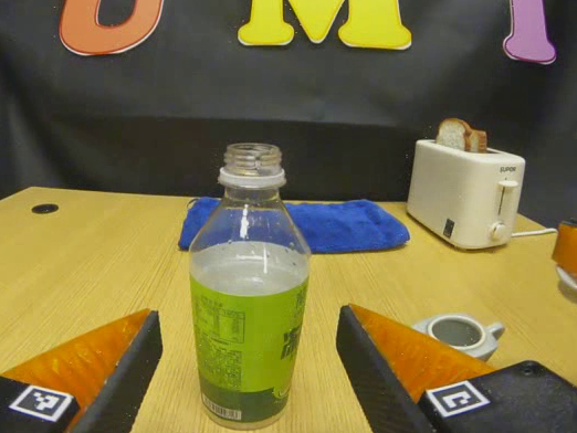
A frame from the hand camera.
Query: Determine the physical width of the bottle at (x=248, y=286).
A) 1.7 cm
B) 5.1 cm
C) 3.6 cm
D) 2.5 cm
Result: B
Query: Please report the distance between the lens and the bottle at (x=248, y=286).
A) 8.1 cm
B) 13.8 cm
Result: B
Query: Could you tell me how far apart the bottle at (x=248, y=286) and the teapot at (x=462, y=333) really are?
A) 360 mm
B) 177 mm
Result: B
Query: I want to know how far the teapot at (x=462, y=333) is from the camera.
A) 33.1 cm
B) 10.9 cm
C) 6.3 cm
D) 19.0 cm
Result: D
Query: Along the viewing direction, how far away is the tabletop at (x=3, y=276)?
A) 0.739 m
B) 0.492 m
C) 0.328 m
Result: C
